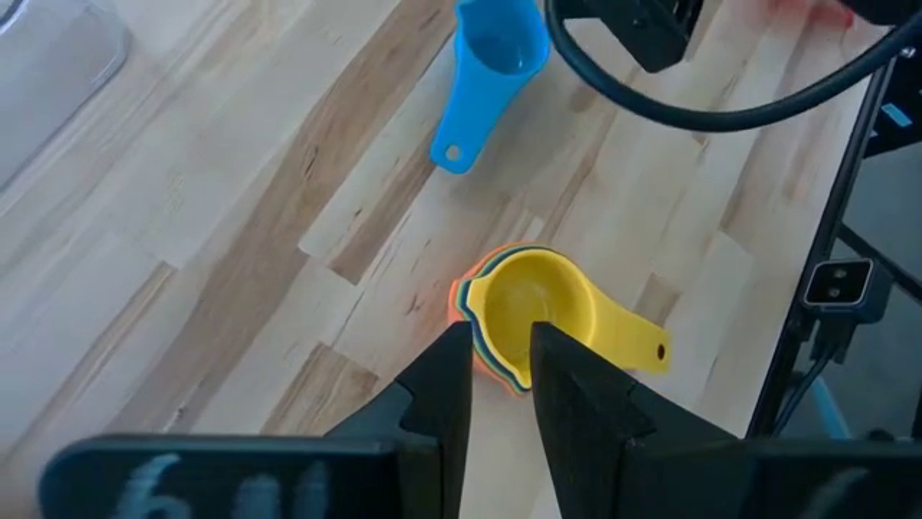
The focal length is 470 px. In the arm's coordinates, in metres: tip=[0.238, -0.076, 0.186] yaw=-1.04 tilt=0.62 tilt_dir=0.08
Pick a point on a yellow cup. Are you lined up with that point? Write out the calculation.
Yellow cup: at (529, 287)
Going straight down, the gripper lands at: (386, 354)
Offset right in the image ≈ 0.079 m
Offset up in the image ≈ 0.040 m
Image right, in the arm's axes = (cos(yaw), sin(yaw)) = (cos(-1.04), sin(-1.04)) = (0.506, -0.862)
Image up, in the arm's axes = (-sin(yaw), cos(yaw)) = (0.862, 0.506)
Move = offset right × image right + offset up × image up = 0.079 × (0.506, -0.862) + 0.040 × (0.862, 0.506) = (0.074, -0.048) m
Goal = tip + move = (0.238, -0.076) + (0.074, -0.048) = (0.312, -0.124) m
Distance to move = √(0.074² + (-0.048)²) = 0.088 m
Lined up (within 0.02 m)? 0.088 ≥ 0.02, so no
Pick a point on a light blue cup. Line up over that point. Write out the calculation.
Light blue cup: at (500, 38)
Going straight down, the gripper lands at: (386, 354)
Offset right in the image ≈ 0.070 m
Offset up in the image ≈ 0.222 m
Image right, in the arm's axes = (cos(yaw), sin(yaw)) = (cos(-1.04), sin(-1.04)) = (0.506, -0.862)
Image up, in the arm's axes = (-sin(yaw), cos(yaw)) = (0.862, 0.506)
Move = offset right × image right + offset up × image up = 0.070 × (0.506, -0.862) + 0.222 × (0.862, 0.506) = (0.227, 0.052) m
Goal = tip + move = (0.238, -0.076) + (0.227, 0.052) = (0.465, -0.024) m
Distance to move = √(0.227² + 0.052²) = 0.233 m
Lined up before the move (within 0.02 m)? 0.233 ≥ 0.02, so no
